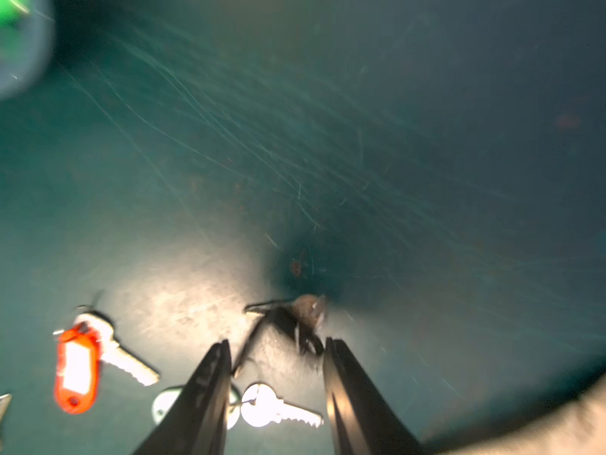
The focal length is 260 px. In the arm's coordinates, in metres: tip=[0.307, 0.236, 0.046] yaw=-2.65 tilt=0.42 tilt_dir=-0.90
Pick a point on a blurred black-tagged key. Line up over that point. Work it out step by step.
Blurred black-tagged key: at (295, 321)
Going straight down, the gripper lands at: (285, 329)
Error right in the image ≈ 0.005 m
Error up in the image ≈ 0.003 m
Image right, in the arm's axes = (cos(yaw), sin(yaw)) = (cos(-2.65), sin(-2.65)) = (-0.882, -0.472)
Image up, in the arm's axes = (-sin(yaw), cos(yaw)) = (0.472, -0.882)
Move = error right · image right + error up · image up = 0.005 · (-0.882, -0.472) + 0.003 · (0.472, -0.882) = (-0.003, -0.005) m
Goal = tip + move = (0.307, 0.236) + (-0.003, -0.005) = (0.304, 0.231) m
Length of the move = √((-0.003)² + (-0.005)²) = 0.006 m
Lined up to begin with (within 0.02 m)? 0.006 < 0.02, so yes
